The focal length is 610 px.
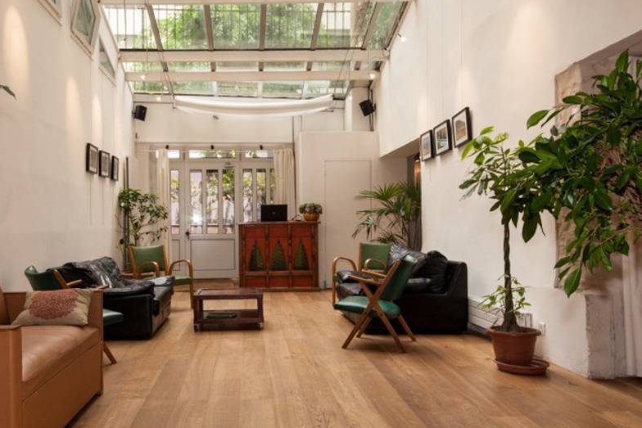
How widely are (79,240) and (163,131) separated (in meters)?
5.11

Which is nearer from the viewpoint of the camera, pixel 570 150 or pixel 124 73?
pixel 570 150

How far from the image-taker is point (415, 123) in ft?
28.5

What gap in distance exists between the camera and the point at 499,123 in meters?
5.74

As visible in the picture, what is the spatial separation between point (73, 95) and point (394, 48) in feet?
17.3

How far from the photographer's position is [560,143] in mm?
1860

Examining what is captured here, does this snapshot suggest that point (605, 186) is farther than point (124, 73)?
No

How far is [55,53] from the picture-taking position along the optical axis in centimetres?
603

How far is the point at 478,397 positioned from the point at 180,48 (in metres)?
7.87

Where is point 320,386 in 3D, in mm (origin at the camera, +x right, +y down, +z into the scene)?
(-19, 1210, 4316)

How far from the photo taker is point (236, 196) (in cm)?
1226

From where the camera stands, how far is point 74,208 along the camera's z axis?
6.86 metres

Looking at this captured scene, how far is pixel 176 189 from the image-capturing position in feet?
39.7

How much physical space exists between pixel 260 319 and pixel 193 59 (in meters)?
5.23

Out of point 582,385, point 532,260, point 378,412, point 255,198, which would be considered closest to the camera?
point 378,412

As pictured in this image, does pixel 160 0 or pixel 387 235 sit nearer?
pixel 160 0

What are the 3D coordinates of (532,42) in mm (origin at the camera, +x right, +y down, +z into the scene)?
(1662, -1372, 5114)

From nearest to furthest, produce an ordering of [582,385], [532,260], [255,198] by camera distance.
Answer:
[582,385] → [532,260] → [255,198]

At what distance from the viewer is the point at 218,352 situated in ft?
17.9

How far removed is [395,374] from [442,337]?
5.79ft

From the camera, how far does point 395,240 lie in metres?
10.00

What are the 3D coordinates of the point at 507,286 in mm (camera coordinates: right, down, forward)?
(1424, 566, 4987)

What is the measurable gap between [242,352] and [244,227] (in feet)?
15.6
